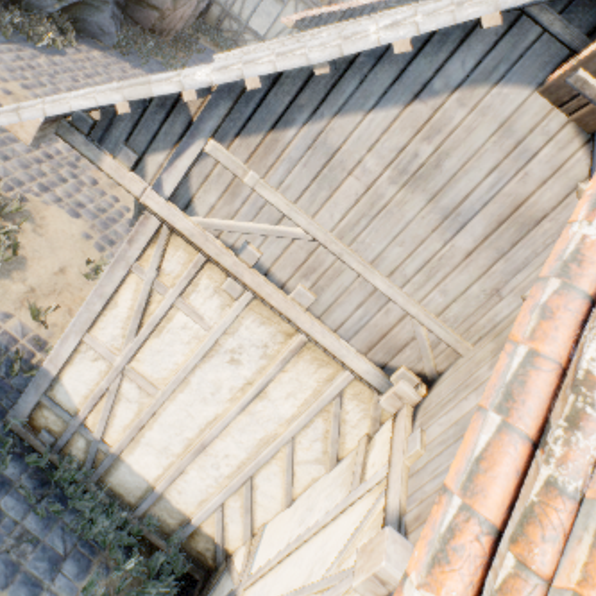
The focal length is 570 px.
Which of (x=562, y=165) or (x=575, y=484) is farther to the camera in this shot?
(x=562, y=165)

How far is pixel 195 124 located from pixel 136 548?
400 centimetres

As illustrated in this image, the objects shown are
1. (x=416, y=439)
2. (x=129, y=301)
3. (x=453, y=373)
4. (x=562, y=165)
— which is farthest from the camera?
(x=129, y=301)

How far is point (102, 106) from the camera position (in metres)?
3.69

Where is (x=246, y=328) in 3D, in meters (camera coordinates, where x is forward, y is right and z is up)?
(4.52, -0.41, -0.21)

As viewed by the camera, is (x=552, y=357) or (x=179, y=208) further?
(x=179, y=208)

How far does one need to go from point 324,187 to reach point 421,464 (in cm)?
176

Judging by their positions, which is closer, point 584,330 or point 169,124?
point 584,330

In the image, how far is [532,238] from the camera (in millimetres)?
3533

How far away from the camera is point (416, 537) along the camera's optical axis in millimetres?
3099

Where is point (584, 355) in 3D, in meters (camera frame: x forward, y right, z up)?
(1.65, 0.78, -0.14)

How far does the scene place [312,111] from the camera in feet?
11.3

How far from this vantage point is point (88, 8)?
12.6m

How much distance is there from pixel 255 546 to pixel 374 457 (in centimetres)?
157

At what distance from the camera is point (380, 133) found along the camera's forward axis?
11.2ft

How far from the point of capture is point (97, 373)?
5080 mm

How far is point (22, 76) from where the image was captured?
9783mm

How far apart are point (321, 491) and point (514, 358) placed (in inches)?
140

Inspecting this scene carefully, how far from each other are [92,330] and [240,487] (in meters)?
1.89

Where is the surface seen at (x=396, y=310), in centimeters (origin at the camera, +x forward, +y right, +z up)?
(396, 65, -6)

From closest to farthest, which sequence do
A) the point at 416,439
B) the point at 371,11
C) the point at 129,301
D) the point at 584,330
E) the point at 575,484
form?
1. the point at 575,484
2. the point at 584,330
3. the point at 416,439
4. the point at 129,301
5. the point at 371,11

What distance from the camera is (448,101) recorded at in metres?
3.26

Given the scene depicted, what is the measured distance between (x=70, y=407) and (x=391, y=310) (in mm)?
3171
